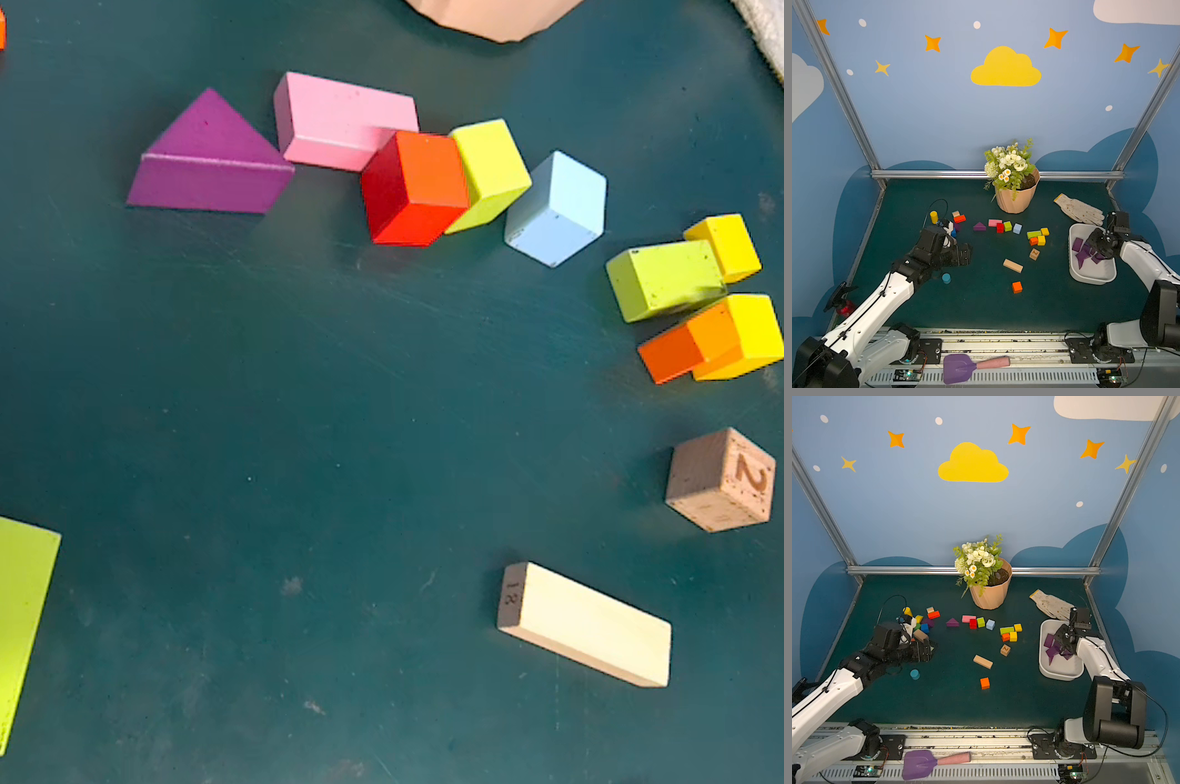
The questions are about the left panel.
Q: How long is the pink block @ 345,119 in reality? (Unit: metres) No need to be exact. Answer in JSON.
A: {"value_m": 0.05}
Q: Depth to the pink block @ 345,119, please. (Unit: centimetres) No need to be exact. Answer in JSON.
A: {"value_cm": 30}
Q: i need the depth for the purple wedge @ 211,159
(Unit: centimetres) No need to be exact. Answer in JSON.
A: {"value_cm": 26}
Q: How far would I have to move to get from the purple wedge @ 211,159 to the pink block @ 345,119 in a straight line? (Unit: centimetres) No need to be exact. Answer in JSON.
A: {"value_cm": 7}
